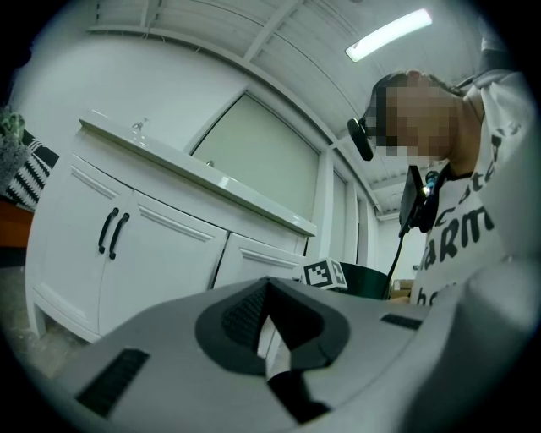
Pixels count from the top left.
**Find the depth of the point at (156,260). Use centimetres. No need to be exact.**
25 cm

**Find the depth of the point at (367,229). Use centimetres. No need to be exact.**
256 cm

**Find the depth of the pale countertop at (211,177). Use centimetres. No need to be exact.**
33 cm

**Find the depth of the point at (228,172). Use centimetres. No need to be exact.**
110 cm

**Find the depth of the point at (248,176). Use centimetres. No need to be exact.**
121 cm

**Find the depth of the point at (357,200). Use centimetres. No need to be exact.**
292 cm

